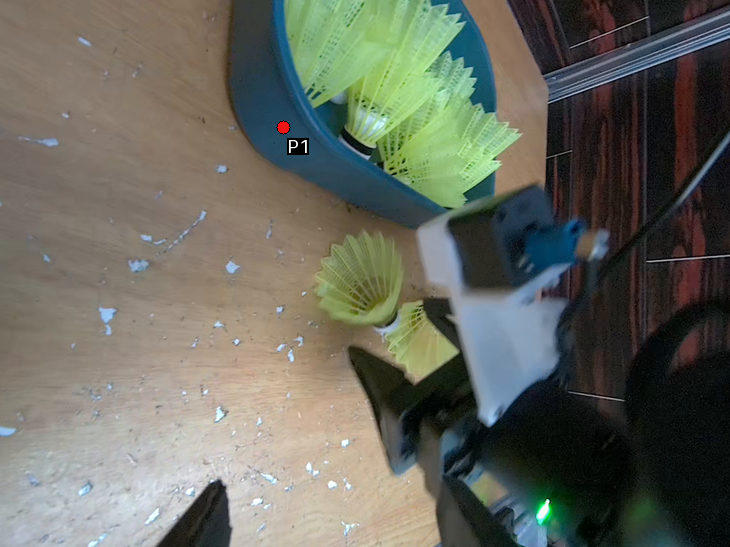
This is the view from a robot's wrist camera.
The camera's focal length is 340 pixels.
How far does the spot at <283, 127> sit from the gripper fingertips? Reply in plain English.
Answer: Close to 156 millimetres.
